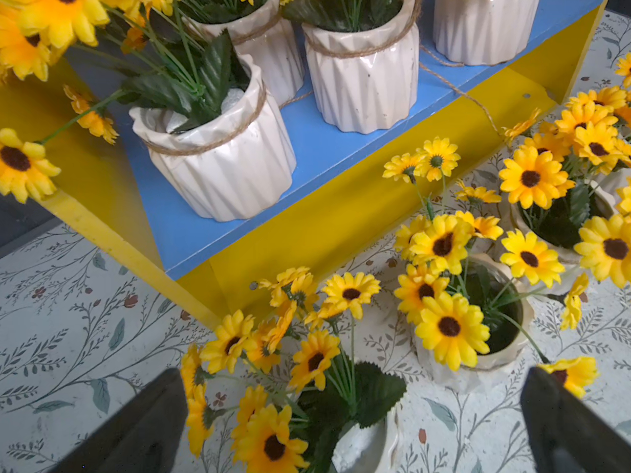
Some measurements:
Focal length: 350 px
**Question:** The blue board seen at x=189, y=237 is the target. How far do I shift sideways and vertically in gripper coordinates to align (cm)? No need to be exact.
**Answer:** left 12 centimetres / down 5 centimetres

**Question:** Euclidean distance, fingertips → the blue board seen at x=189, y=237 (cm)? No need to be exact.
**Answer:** 19 centimetres

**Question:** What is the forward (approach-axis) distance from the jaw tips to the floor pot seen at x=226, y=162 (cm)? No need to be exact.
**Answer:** 13 centimetres

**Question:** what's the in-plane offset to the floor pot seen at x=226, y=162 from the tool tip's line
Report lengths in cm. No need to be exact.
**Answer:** left 8 centimetres / up 1 centimetre

